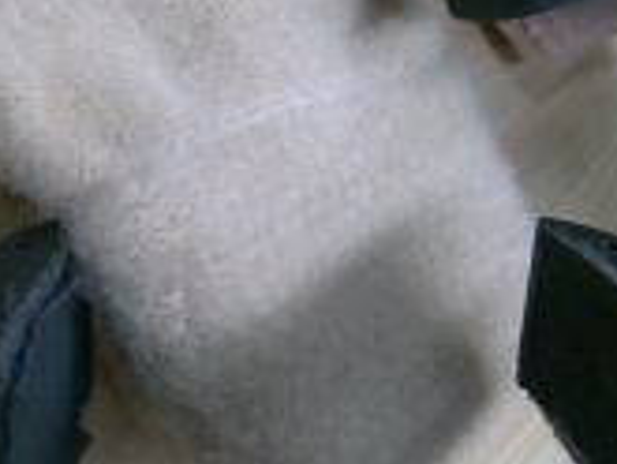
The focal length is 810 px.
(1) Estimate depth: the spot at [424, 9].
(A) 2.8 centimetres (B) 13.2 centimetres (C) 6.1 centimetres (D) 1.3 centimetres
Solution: B
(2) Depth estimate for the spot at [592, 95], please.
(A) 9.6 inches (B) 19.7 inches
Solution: A
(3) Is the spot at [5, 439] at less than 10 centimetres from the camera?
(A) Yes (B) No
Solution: A
